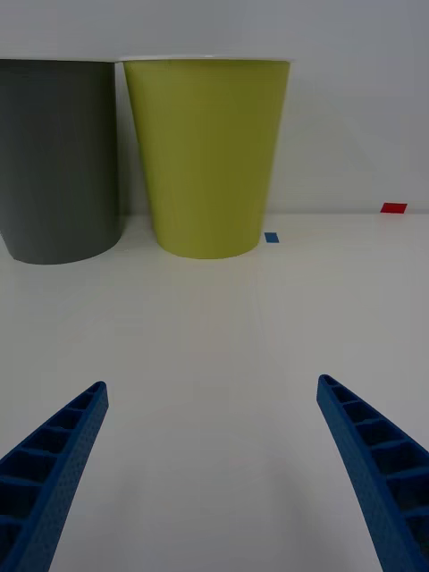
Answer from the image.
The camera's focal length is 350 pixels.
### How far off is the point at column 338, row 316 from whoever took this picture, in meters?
Approx. 0.363 meters

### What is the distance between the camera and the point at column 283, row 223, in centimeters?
Approx. 58.1 centimeters

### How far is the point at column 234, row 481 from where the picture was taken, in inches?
Approx. 8.5 inches

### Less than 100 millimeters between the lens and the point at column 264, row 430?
No

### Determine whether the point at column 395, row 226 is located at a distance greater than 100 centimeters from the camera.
No

